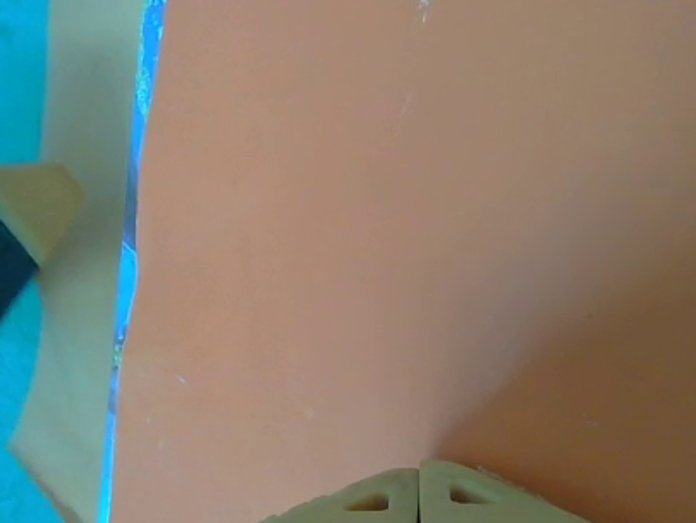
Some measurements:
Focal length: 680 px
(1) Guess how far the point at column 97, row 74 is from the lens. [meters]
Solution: Somewhere near 0.285 meters.
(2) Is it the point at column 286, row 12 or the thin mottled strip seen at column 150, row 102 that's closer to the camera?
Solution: Pretty sure it's the point at column 286, row 12.
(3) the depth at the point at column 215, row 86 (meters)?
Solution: Approximately 0.120 meters.
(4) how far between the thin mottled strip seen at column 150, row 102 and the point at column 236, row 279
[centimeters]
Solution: 4.1 centimeters or so.
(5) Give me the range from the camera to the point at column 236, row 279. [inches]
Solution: 4.7 inches.
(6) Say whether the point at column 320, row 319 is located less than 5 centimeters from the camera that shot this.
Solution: no
